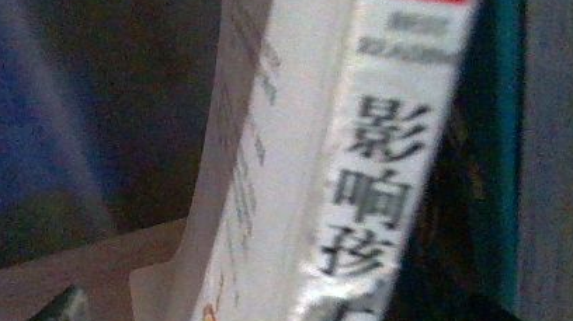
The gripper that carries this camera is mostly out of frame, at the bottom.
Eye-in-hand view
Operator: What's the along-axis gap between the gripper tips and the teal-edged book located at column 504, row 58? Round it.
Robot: 1 cm
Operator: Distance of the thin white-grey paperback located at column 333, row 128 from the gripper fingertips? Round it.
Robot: 5 cm
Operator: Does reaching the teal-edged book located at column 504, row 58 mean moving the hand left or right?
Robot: Right
